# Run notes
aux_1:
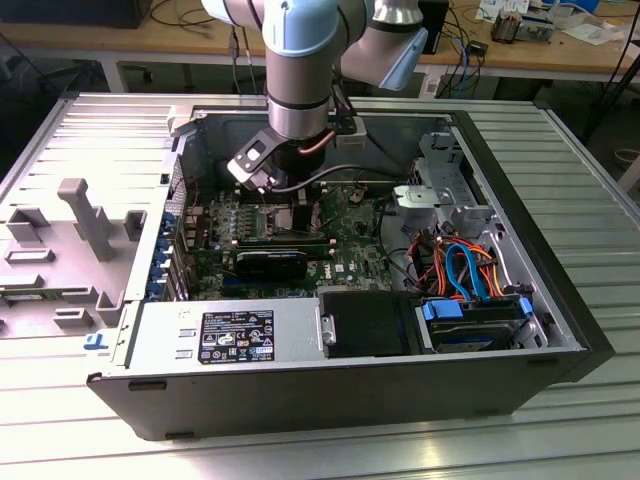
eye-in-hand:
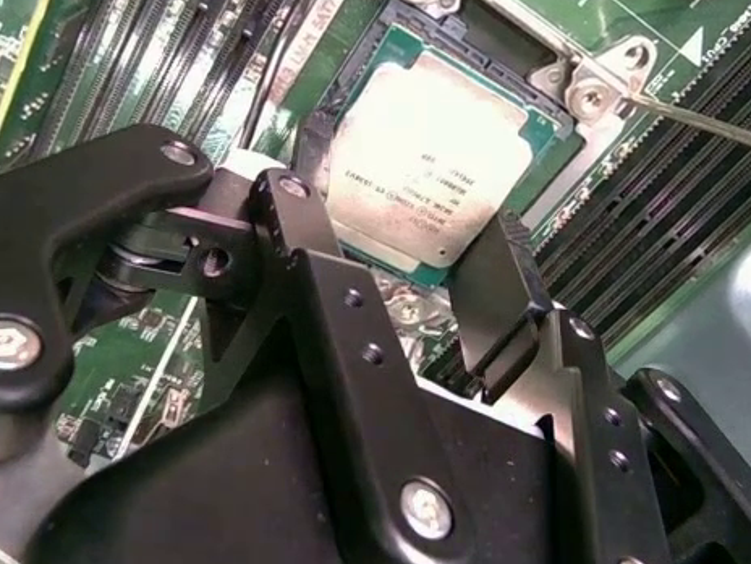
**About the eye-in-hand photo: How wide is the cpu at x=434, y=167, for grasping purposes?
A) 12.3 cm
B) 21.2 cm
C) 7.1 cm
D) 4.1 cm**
D

